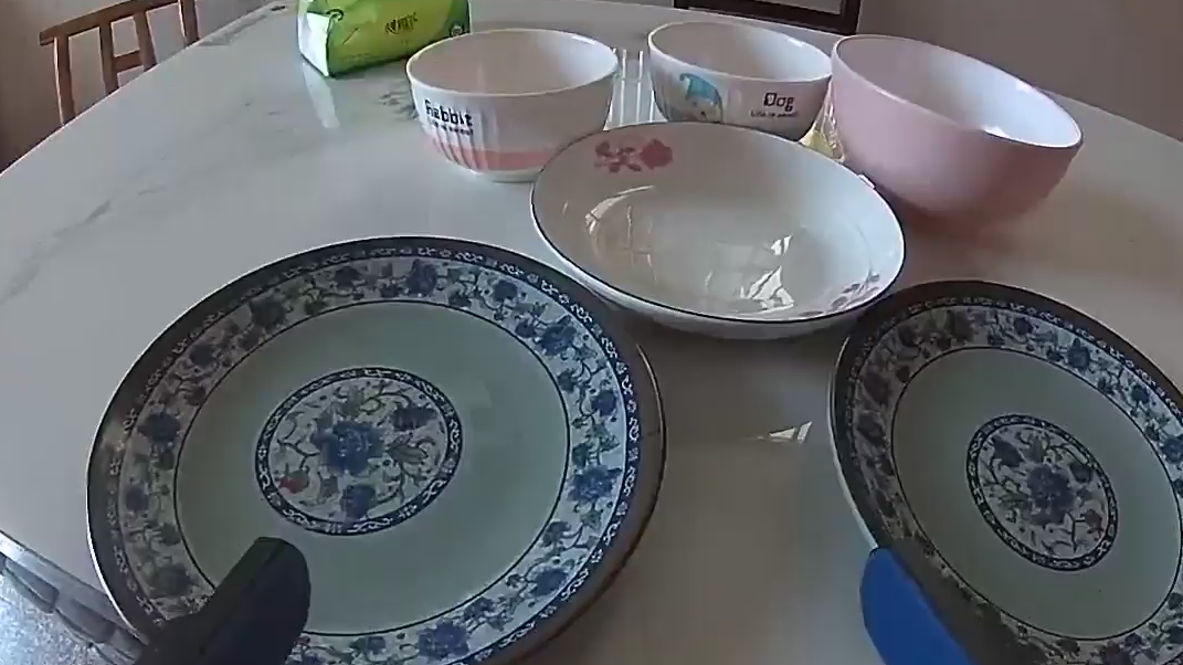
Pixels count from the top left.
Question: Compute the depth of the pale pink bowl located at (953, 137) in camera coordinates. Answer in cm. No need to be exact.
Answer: 27 centimeters

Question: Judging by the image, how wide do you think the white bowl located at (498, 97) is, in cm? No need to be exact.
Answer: 10 centimeters

